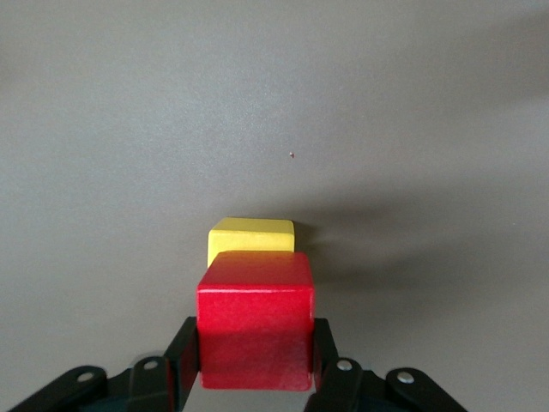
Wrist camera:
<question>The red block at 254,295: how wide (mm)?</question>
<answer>Approx. 50 millimeters</answer>
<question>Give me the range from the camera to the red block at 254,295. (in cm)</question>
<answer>Approx. 14.2 centimeters</answer>
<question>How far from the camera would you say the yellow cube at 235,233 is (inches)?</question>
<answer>Approx. 7.6 inches</answer>
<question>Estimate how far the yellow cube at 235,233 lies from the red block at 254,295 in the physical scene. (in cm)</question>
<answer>Approx. 5.8 centimeters</answer>
